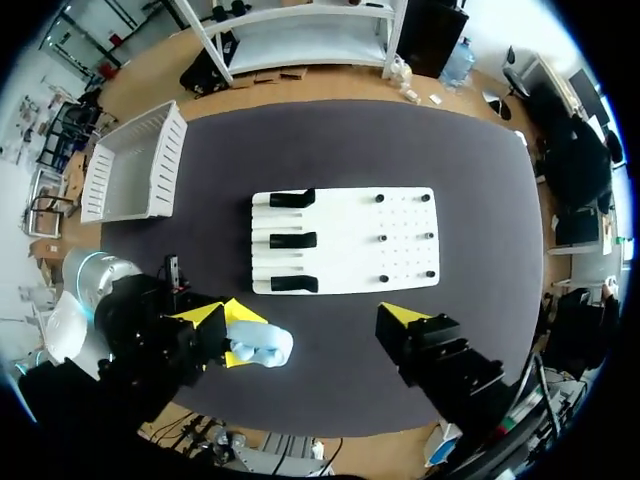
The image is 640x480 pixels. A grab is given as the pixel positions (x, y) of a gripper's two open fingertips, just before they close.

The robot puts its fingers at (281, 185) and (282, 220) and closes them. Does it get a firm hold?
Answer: Yes

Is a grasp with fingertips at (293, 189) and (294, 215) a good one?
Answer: Yes

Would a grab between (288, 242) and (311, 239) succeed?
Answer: No

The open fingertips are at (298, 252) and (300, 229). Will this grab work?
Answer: Yes

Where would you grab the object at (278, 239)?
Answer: [[294, 228], [295, 255]]

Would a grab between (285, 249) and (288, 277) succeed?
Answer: No

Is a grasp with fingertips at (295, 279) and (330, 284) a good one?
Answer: No

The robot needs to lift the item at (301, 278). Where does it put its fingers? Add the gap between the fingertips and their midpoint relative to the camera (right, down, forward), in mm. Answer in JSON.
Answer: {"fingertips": [[295, 267], [296, 295]], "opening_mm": 41, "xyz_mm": [-17, 70, 301]}

